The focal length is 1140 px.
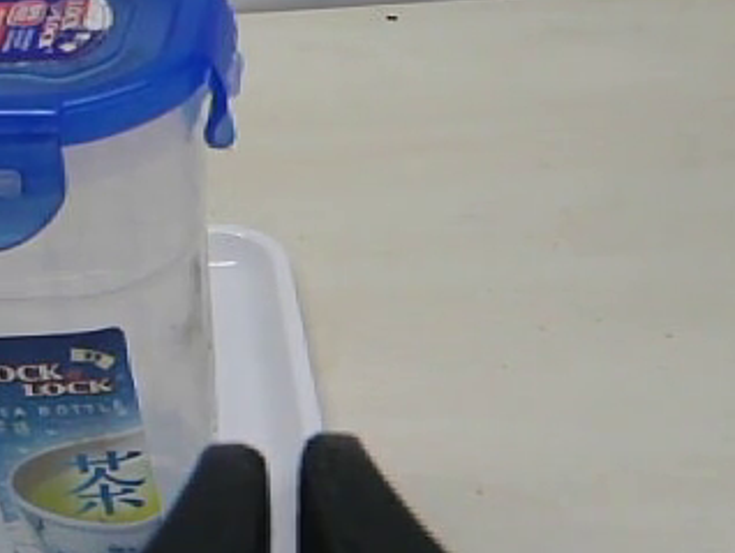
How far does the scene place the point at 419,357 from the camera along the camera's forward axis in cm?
42.0

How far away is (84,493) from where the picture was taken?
254 millimetres

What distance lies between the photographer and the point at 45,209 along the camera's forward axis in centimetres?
19.9

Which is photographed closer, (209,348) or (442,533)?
(209,348)

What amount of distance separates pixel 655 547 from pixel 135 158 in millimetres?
221

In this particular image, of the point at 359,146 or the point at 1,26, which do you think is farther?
the point at 359,146

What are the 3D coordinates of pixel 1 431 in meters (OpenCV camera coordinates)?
(-0.079, 0.034, 0.240)

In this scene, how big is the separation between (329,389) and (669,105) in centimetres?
27.5

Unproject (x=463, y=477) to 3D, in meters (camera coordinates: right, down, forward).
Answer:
(0.030, 0.064, 0.372)

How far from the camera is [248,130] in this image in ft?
1.834

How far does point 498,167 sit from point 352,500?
17.51 inches

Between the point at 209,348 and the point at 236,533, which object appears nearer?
the point at 236,533

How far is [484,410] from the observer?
398 millimetres

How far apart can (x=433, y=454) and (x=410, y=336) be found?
62mm

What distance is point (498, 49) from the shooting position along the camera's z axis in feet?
2.106

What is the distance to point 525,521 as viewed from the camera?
0.358 metres

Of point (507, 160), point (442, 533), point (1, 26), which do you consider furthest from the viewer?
point (507, 160)

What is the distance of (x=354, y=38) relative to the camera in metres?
0.652

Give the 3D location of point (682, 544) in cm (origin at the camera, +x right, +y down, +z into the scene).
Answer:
(9.2, 7.9, 35.4)

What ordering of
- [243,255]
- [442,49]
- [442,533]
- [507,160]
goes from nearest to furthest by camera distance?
[442,533] < [243,255] < [507,160] < [442,49]

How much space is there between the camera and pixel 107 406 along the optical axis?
23.9cm

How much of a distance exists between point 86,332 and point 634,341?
0.259 m

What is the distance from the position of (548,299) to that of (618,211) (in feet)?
0.244
